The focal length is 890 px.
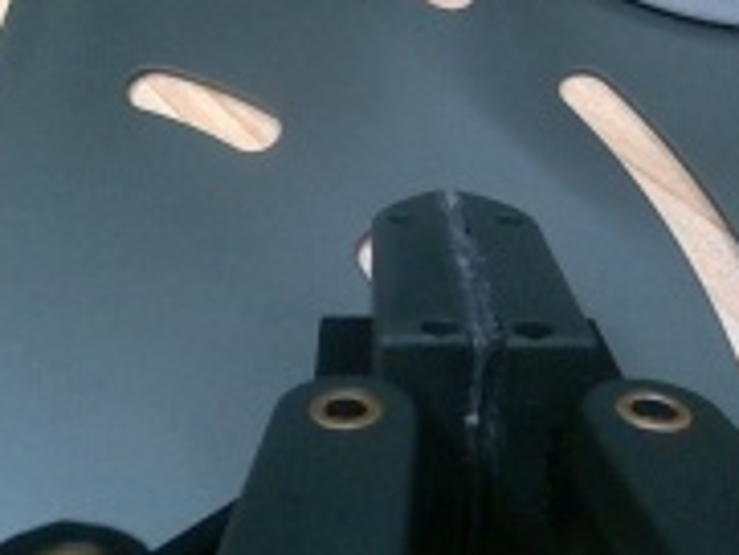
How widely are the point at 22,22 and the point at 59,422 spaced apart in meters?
0.069

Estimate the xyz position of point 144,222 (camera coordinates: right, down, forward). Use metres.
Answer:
(-0.031, -0.008, 0.121)

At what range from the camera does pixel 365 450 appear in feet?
0.216

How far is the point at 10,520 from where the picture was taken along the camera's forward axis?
10.3 centimetres

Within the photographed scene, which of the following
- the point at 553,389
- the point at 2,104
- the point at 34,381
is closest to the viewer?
the point at 553,389

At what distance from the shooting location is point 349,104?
130 mm

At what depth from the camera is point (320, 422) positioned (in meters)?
0.069

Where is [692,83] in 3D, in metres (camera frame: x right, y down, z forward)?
(0.048, -0.029, 0.131)

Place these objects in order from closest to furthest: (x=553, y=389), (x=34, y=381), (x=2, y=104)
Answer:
(x=553, y=389)
(x=34, y=381)
(x=2, y=104)

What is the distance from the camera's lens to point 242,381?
0.110 m

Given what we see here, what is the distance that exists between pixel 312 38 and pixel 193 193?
1.29 inches

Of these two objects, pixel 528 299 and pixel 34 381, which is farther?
pixel 34 381

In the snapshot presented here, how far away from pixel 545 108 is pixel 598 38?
16 mm

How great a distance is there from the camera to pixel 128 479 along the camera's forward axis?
10.5 centimetres

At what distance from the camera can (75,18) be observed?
0.457ft

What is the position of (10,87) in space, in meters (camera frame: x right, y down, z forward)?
(-0.055, -0.029, 0.133)

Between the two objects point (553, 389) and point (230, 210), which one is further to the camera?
point (230, 210)

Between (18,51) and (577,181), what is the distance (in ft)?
0.289

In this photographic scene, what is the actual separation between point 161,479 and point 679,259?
0.071m

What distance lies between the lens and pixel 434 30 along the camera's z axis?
137 mm

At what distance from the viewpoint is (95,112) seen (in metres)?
0.131

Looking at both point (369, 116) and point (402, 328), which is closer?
point (402, 328)

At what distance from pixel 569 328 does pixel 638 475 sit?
1.7cm
